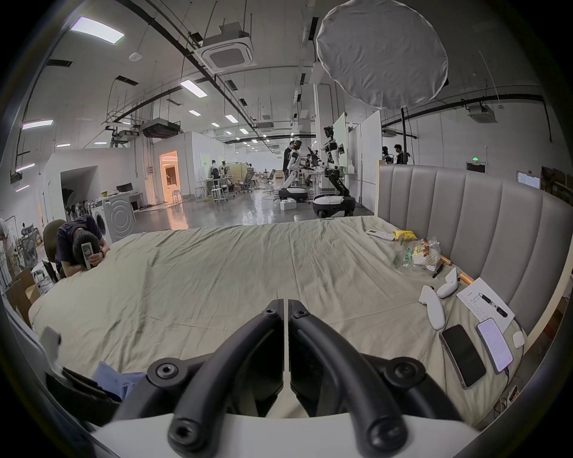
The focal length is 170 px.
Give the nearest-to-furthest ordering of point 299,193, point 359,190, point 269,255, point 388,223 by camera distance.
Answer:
point 269,255 < point 388,223 < point 359,190 < point 299,193

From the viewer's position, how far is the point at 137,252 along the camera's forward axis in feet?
2.278

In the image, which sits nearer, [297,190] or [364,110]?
[297,190]

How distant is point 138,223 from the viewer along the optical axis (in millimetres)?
3591

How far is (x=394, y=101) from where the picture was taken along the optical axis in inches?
29.79

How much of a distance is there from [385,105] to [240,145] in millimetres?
6890

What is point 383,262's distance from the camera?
52.7cm

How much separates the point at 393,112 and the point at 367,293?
31.918 ft

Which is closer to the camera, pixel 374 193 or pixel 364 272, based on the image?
pixel 364 272

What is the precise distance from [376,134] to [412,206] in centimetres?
222.5

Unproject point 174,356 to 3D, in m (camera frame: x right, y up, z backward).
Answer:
(-0.231, -0.262, -0.231)

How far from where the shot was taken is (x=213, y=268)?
0.571 meters

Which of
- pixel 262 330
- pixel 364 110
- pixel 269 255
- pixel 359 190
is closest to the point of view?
pixel 262 330

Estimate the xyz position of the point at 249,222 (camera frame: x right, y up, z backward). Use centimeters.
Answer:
(-65.9, 11.7, -299.8)

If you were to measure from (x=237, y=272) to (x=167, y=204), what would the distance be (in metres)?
6.807

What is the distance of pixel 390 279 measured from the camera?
0.441 meters

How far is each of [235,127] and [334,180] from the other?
620.5 cm

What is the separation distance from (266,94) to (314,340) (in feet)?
26.611

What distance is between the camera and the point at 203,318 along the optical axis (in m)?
0.348

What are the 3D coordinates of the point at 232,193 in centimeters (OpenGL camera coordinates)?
(-205.7, 134.7, -609.2)

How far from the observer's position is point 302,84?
5.003 meters

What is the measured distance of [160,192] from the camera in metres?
6.030

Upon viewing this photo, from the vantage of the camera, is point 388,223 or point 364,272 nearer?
point 364,272
